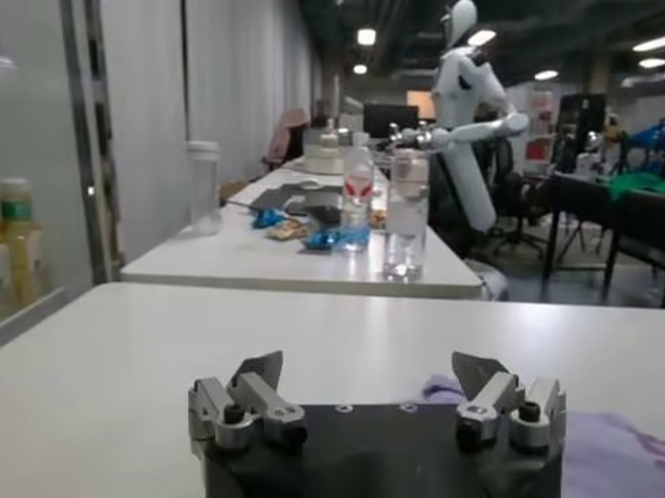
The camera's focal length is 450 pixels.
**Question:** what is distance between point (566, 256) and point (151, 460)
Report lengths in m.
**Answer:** 3.98

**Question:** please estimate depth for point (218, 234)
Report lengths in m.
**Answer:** 0.96

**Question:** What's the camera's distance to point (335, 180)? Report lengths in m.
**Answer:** 2.03

